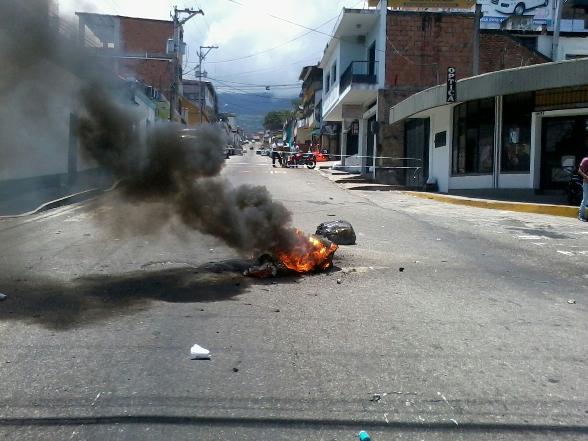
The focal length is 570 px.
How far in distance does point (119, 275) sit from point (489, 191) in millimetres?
13049

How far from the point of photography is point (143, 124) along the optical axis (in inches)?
307

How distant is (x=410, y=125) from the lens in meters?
23.9

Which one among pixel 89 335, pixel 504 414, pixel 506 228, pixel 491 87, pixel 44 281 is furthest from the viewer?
pixel 491 87

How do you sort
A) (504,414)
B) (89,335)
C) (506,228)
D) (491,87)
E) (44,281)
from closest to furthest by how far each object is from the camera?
1. (504,414)
2. (89,335)
3. (44,281)
4. (506,228)
5. (491,87)

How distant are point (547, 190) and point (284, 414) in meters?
14.6

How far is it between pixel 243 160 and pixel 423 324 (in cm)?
3479

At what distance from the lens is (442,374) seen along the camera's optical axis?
3.97 metres

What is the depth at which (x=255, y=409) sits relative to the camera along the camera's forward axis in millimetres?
3400

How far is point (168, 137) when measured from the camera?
739 centimetres

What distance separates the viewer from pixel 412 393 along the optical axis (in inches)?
144

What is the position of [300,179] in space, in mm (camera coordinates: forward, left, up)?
(23812, -270, 1717)

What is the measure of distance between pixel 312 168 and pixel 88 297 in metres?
27.7

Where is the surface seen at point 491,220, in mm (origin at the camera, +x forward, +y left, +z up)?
(12688, -4419, -4)

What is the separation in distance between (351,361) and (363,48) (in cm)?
2529

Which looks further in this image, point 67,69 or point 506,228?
point 506,228

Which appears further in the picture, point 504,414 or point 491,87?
point 491,87

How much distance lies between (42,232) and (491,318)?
8.11m

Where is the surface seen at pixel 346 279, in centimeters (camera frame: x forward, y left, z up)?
(683, -63, -71)

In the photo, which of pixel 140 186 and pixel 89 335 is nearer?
pixel 89 335

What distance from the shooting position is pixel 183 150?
7.34 m

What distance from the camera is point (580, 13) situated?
1758 inches

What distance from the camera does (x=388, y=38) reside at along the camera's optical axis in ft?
80.0
